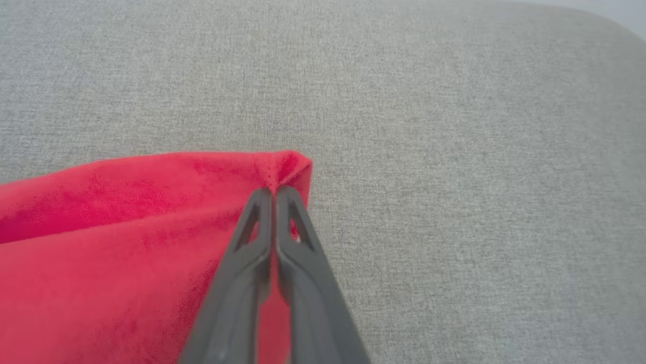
Q: Could you work out the distance between the spot at pixel x=156, y=188 and the spot at pixel x=300, y=118, in millimetres? Roughly is fine.
A: Approximately 87 mm
Q: Camera-to-spot at pixel x=124, y=186 range, in millimetres? Roughly is fine.
A: Approximately 159 mm
Q: Estimate depth: the spot at pixel x=300, y=118. Report lengths in millimetres. Roughly is fine.
A: Approximately 200 mm
Q: what depth is the spot at pixel x=382, y=172 at
Report lengths in millimetres. Roughly is fine.
A: Approximately 192 mm
Q: How far do you reckon the spot at pixel x=124, y=186 is from the spot at pixel x=406, y=152, in millimetres? Roughly is fine.
A: Approximately 148 mm
Q: Estimate the camera's range to the spot at pixel x=413, y=94. Report lengths in millimetres. Roughly is fine.
A: Approximately 225 mm
